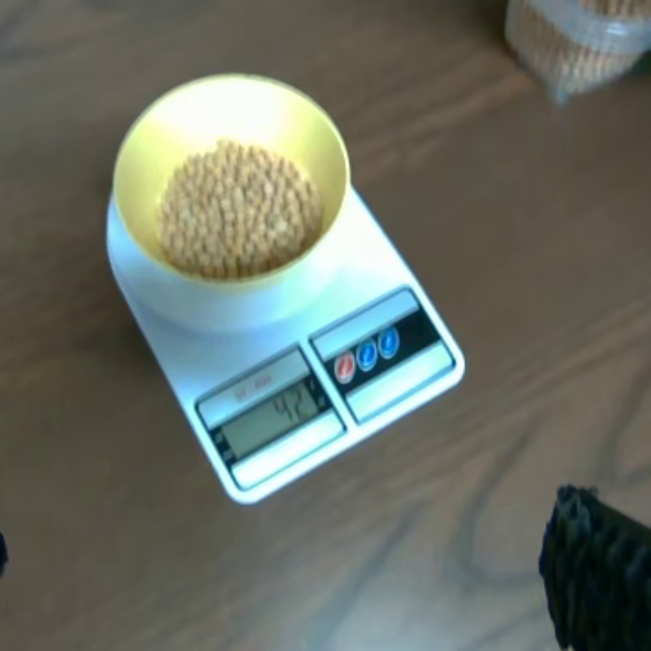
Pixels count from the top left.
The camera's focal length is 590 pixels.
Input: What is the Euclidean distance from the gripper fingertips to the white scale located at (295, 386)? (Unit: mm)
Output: approximately 232 mm
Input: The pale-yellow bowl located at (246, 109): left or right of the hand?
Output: left
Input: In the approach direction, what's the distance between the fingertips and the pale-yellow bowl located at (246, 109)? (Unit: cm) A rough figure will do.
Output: approximately 28 cm
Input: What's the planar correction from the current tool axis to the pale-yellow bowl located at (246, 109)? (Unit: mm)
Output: 15 mm to the left, 37 mm up
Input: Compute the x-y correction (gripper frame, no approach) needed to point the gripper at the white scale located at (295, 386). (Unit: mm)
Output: 12 mm to the right, 102 mm down
